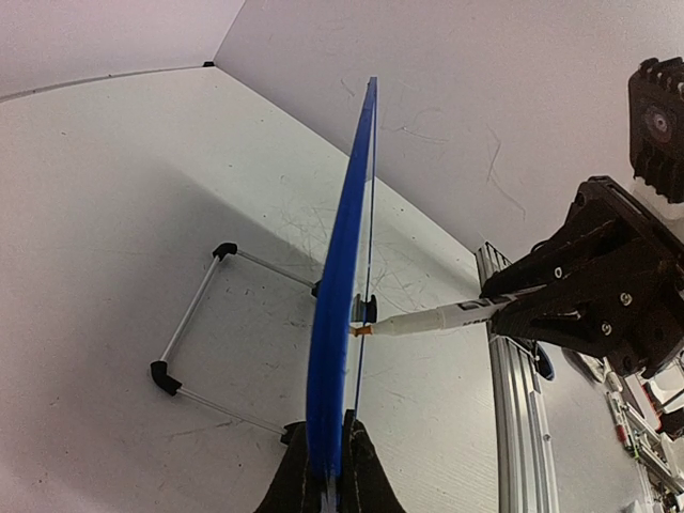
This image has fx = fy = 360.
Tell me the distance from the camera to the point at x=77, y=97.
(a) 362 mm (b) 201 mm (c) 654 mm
a
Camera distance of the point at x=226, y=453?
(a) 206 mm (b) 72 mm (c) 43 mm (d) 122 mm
a
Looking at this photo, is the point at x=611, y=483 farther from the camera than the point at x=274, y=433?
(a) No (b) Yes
b
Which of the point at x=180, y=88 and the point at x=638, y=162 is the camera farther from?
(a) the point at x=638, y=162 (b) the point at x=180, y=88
b
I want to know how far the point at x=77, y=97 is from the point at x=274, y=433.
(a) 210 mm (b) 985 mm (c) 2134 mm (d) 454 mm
d
